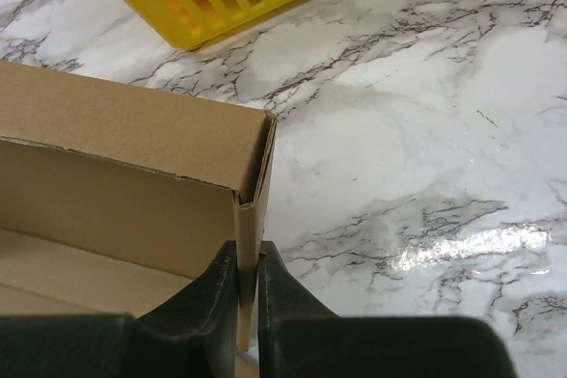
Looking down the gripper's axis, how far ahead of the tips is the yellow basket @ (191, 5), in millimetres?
151
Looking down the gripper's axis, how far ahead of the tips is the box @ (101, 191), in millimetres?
30
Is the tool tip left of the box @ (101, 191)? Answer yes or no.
No.
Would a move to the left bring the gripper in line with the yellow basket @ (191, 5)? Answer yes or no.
Yes.
